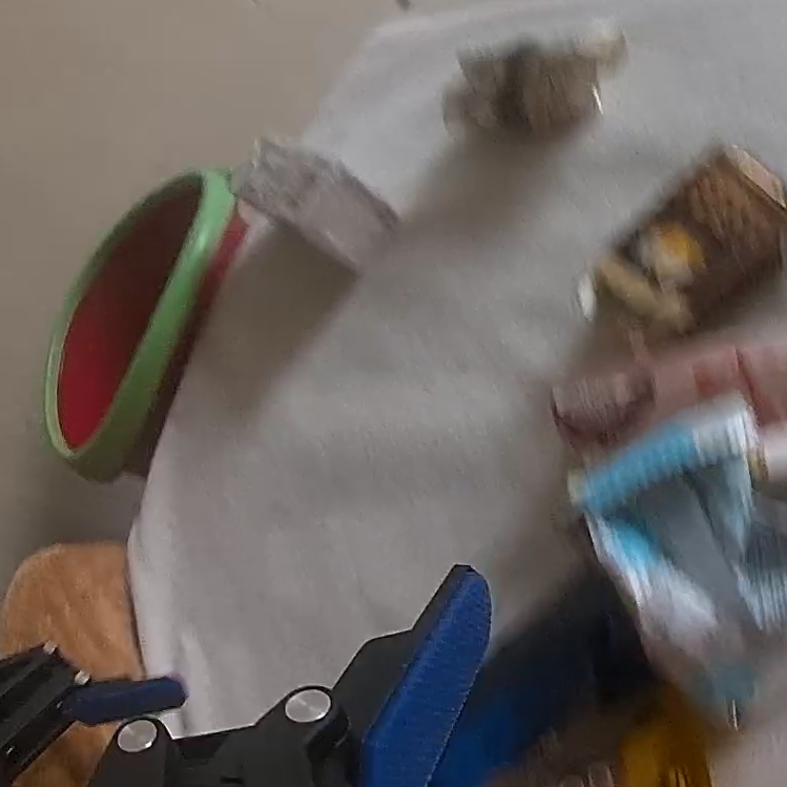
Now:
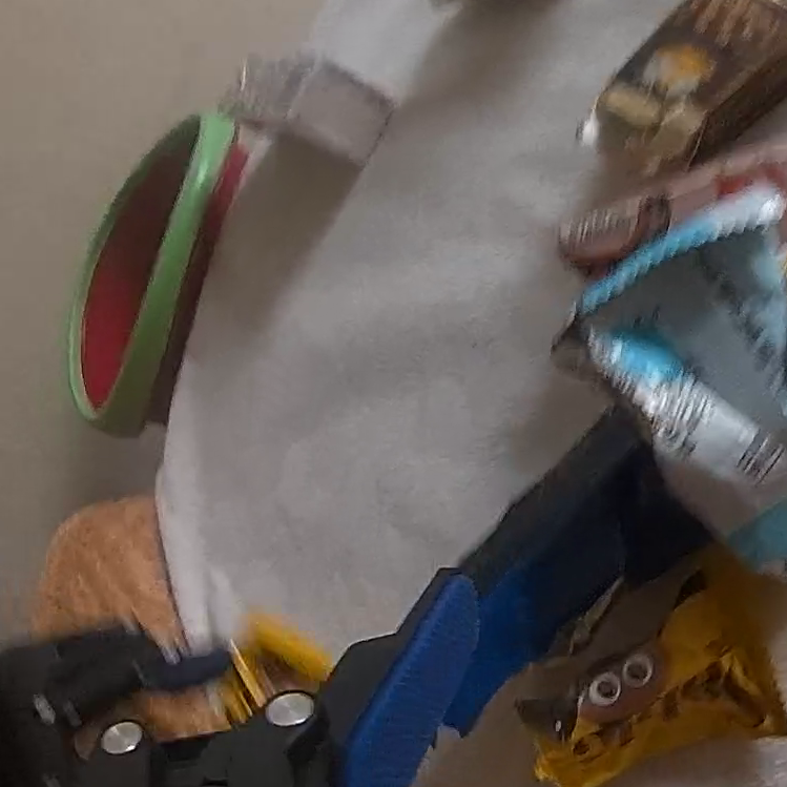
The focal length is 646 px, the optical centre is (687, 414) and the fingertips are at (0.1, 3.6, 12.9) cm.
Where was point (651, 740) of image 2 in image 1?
out of view
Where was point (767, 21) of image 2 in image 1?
[758, 213]
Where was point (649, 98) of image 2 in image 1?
[646, 281]
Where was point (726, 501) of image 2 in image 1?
[683, 660]
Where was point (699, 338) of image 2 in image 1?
[678, 529]
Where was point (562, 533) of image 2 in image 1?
[541, 650]
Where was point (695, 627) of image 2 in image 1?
[649, 747]
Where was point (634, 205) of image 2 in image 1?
[622, 386]
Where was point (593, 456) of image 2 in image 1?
[570, 600]
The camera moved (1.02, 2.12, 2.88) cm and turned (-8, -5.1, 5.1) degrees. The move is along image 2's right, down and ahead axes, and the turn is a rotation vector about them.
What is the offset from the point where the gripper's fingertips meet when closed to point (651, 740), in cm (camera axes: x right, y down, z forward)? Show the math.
Match in image 1: out of view, so can't triangulate
Depth by eye ≈ 15.8 cm
Right of the camera ≈ -1.0 cm
Down from the camera ≈ 8.8 cm
From the fingertips = (right, down, depth) - fingertips = (-1.0, 8.8, 15.8) - (0.1, 3.6, 12.9) = (-1.1, 5.2, 2.9) cm
Between the fingers? no
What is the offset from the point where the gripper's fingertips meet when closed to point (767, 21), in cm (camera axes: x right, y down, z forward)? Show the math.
Match in image 1: (758, 213)
Lens distortion: too large to triangulate
Depth by eye ≈ 17.9 cm
Right of the camera ≈ 2.6 cm
Down from the camera ≈ -12.7 cm
From the fingertips = (right, down, depth) - fingertips = (2.6, -12.7, 17.9) - (0.1, 3.6, 12.9) = (2.5, -16.3, 5.0) cm
Between the fingers? no
